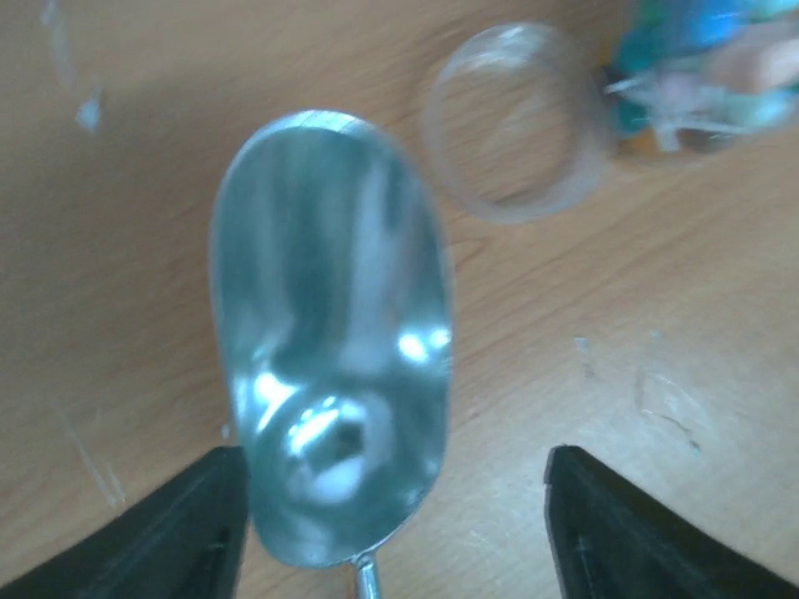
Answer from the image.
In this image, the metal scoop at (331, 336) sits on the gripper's left.
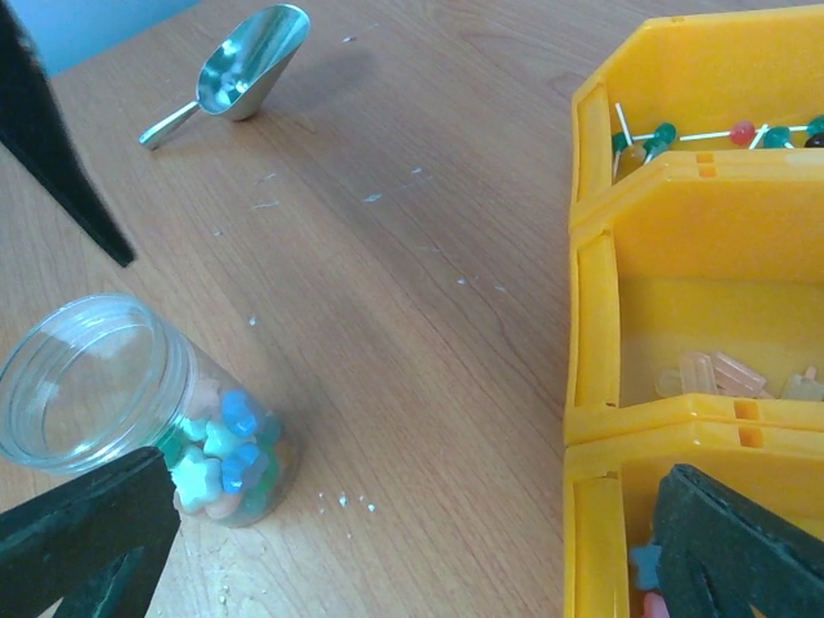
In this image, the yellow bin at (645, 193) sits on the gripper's right.
